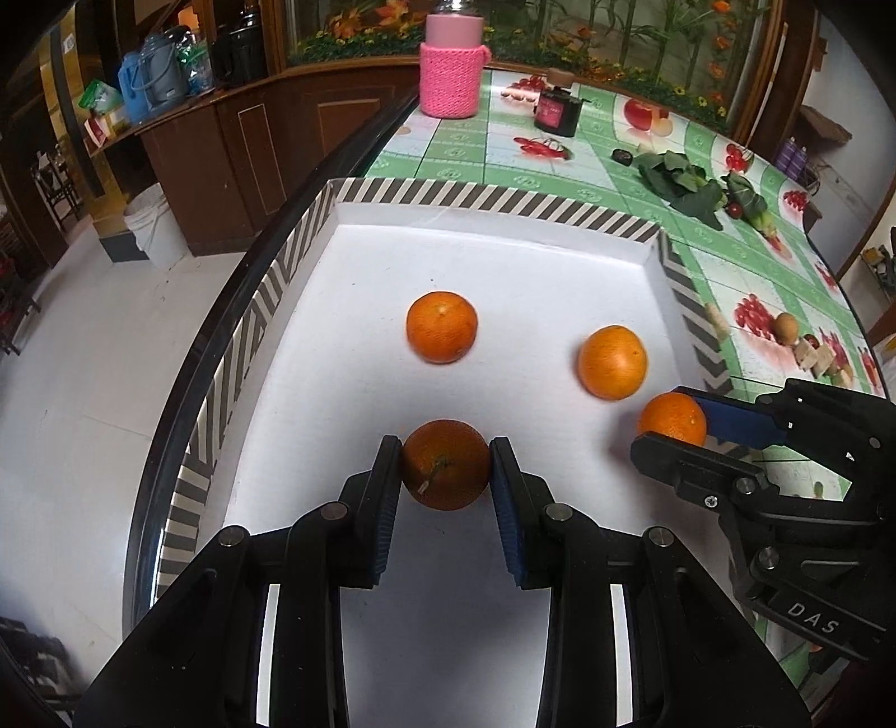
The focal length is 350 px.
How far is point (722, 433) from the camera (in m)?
0.109
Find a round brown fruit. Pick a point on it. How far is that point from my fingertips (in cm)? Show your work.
Where the fingertips would meet: at (443, 456), depth: about 13.1 cm
Round brown fruit: at (446, 463), depth: about 10.5 cm
Forward = object depth - fingertip depth = 10.5 - 13.1 = -2.6 cm
Right of the fingertips: about 0.1 cm
Down from the fingertips: about -0.4 cm
Total distance = sqrt(forward^2 + right^2 + down^2) = sqrt((-2.6)^2 + 0.1^2 + (-0.4)^2) = 2.6 cm
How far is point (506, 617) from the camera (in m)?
0.104
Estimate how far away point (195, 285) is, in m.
1.180
